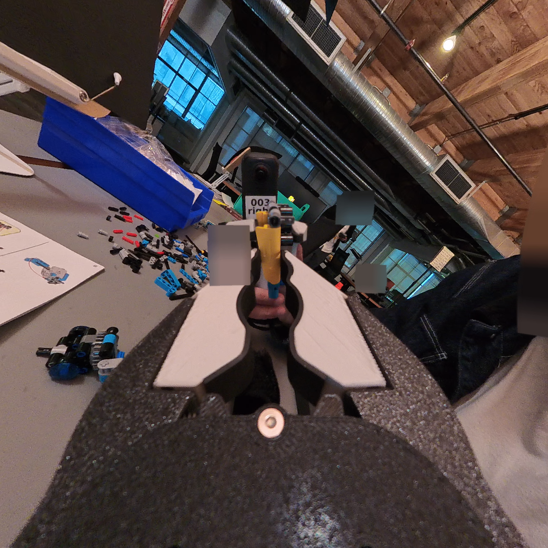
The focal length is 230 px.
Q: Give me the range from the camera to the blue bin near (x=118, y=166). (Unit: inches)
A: 16.9
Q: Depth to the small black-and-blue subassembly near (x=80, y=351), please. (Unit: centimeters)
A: 16.1
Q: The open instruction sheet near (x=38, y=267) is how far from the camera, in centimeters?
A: 21.6
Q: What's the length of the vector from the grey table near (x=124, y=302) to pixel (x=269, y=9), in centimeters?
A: 404.2
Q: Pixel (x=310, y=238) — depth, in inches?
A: 50.6
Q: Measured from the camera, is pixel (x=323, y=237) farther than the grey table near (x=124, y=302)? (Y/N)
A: Y
